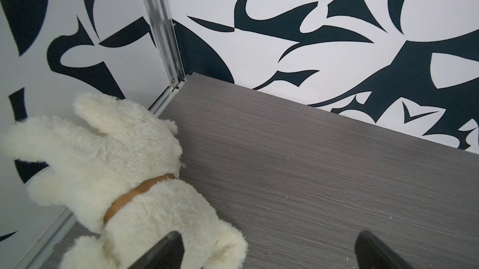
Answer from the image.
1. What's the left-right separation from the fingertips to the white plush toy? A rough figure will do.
171 millimeters left
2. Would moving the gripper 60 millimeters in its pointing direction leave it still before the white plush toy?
yes
